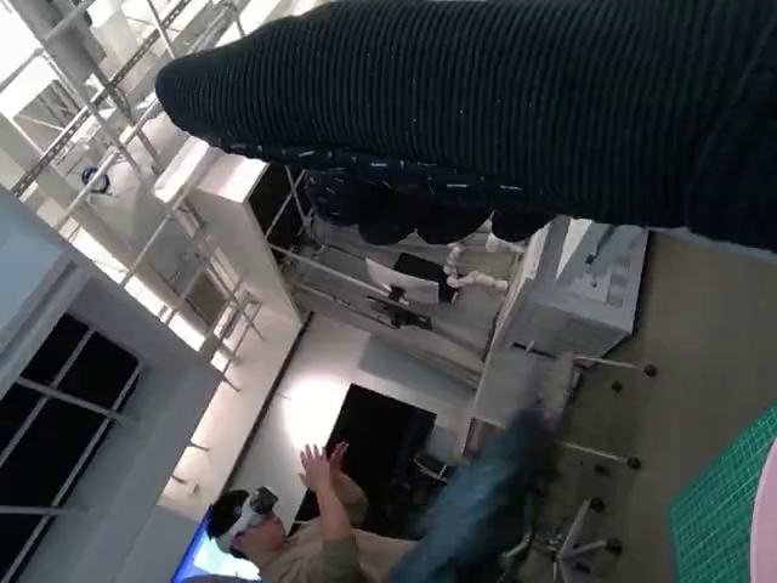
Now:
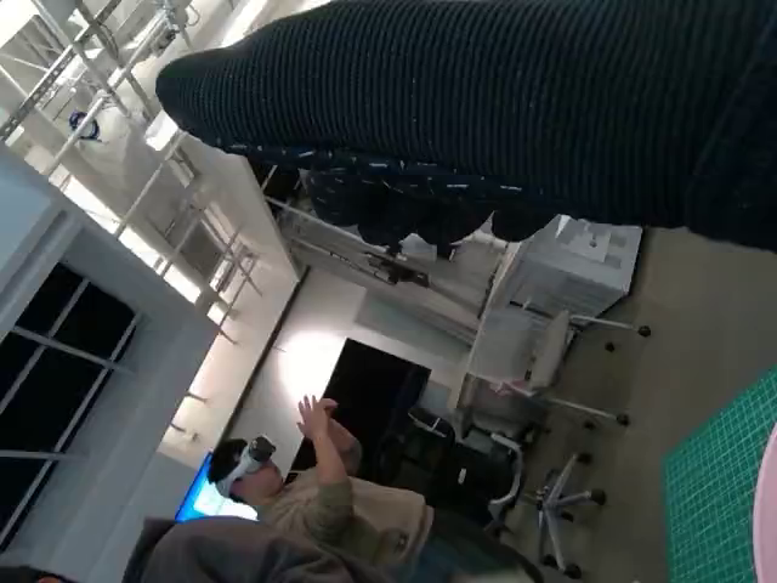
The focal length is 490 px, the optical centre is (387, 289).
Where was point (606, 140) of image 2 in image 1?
on the gripper
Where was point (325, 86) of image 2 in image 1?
moved
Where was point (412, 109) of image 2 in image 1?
moved
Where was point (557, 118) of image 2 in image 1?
on the gripper
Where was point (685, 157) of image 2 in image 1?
on the gripper
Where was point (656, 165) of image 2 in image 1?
on the gripper
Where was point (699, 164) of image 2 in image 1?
on the gripper
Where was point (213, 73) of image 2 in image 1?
on the gripper
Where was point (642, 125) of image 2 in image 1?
on the gripper
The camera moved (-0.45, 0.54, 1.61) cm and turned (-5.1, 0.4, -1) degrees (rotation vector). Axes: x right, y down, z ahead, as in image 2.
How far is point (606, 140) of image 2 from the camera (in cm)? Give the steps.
Same point in image 1: it moves with the camera, so can't triangulate
Depth ~ 6.5 cm
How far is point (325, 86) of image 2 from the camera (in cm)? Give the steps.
Same point in image 1: it moved, so can't triangulate
Depth ~ 7.8 cm
